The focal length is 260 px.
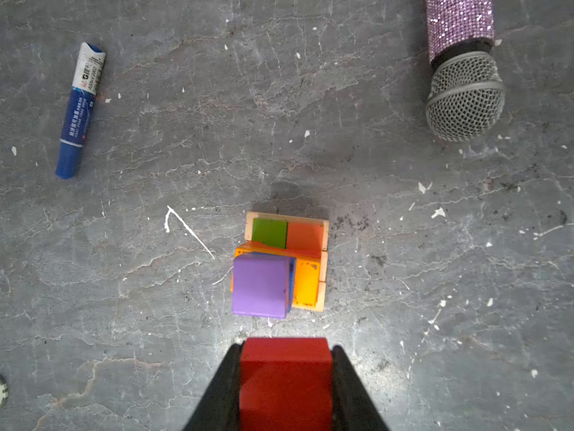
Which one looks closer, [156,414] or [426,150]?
[426,150]

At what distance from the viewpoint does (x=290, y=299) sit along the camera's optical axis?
0.147m

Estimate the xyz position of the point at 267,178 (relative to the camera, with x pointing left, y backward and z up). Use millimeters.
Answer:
(19, -243, 33)

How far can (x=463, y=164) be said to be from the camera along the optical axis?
0.707ft

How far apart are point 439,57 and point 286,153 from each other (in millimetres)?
139

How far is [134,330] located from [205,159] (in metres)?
0.182

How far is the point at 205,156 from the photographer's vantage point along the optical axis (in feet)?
0.829

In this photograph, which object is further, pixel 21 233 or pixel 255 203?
pixel 21 233

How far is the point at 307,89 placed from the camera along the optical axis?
0.235 metres

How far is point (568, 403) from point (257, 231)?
283 millimetres

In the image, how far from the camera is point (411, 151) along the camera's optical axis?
0.222m

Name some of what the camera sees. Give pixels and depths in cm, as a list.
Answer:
- red block (286, 381): 8.2 cm

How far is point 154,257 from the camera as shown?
10.34 inches

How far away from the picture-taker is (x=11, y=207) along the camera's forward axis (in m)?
0.292

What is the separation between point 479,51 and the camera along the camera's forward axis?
0.573ft

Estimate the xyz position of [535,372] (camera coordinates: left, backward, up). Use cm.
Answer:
(-20.4, -20.9, -12.0)

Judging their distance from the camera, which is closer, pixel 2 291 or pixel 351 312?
pixel 351 312

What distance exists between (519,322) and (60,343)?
0.450 metres
